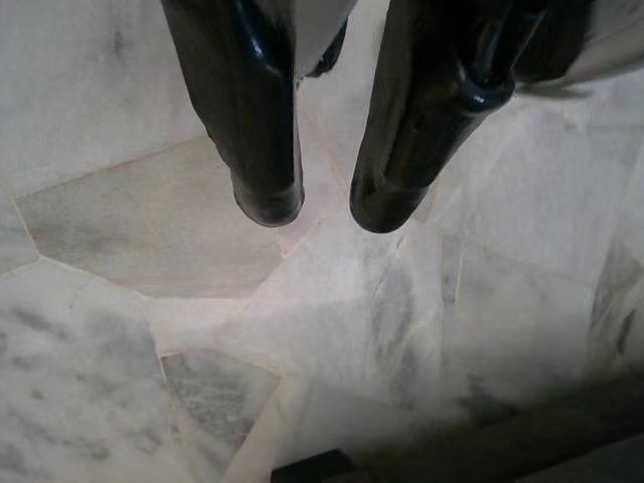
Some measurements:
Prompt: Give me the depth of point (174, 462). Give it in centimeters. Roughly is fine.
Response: Roughly 62 centimeters.

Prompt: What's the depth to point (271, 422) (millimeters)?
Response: 654 millimeters.

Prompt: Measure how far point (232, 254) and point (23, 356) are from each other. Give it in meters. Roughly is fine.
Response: It's about 0.32 meters.

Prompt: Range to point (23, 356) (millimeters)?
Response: I'd estimate 557 millimeters.

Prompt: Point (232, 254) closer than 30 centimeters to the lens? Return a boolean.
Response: false

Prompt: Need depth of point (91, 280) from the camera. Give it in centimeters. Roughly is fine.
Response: About 57 centimeters.

